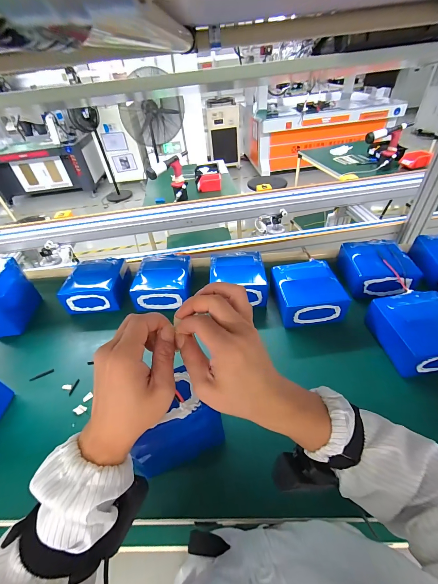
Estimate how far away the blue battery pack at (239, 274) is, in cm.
69.2
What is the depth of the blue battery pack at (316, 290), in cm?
62.9
